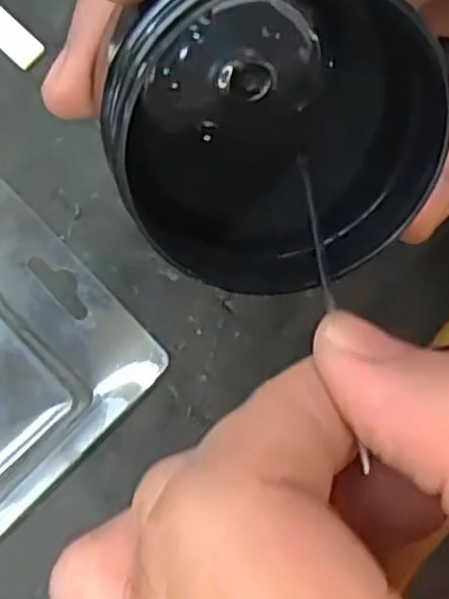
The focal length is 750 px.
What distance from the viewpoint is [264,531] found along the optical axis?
0.348ft

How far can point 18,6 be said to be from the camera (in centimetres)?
24.0

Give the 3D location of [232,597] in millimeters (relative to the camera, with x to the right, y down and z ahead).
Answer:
(1, 38, 103)

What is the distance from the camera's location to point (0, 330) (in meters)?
0.219

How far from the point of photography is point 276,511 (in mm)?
108

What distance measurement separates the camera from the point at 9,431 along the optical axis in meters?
0.220

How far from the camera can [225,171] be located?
0.182m

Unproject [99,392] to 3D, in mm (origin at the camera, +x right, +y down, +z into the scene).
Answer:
(-39, 27, 233)

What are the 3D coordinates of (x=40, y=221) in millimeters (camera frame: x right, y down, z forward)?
(-59, -26, 236)

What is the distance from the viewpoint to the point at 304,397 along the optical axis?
5.11 inches

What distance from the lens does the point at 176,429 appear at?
0.780 ft

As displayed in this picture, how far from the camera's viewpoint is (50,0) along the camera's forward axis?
0.242 m
